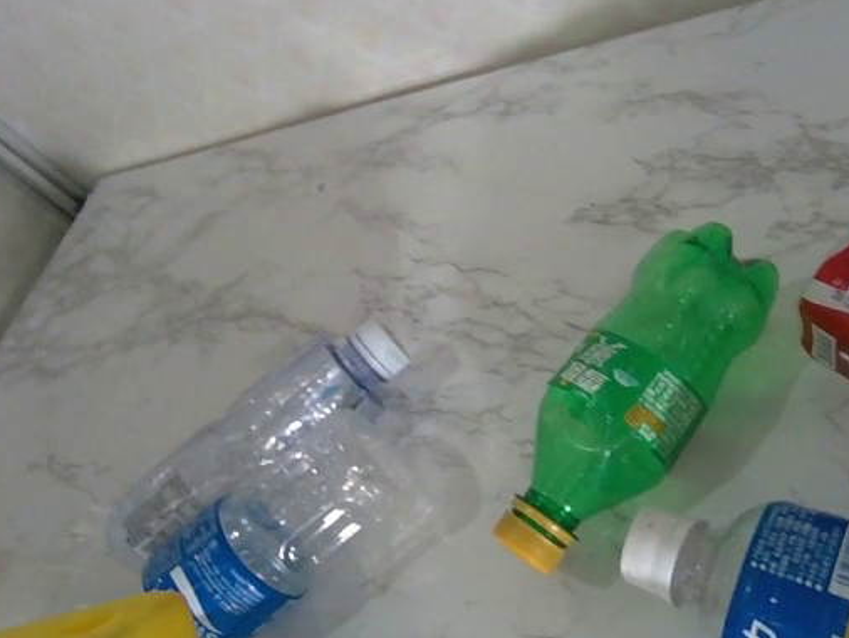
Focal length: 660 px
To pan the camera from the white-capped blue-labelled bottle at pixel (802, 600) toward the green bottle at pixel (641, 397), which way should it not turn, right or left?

right

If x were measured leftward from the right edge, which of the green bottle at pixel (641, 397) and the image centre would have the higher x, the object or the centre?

the centre

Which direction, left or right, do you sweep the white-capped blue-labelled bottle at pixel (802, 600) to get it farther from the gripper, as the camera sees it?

right

